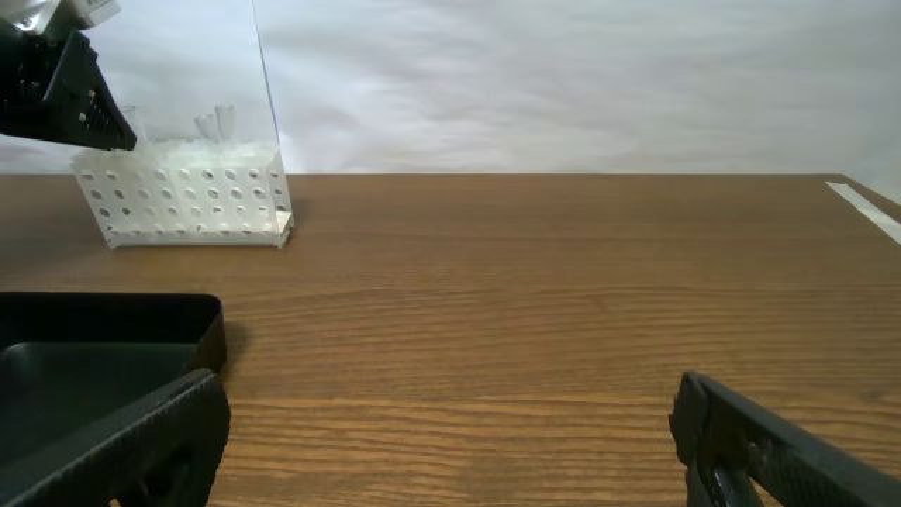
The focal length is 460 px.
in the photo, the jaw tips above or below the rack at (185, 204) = below
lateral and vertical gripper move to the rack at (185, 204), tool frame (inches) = 10.4 left, then 3.7 down
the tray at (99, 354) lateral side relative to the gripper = left
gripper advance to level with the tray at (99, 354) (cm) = 18.9
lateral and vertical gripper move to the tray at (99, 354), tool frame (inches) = 10.4 left, then 6.0 down
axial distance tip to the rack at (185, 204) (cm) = 34.3
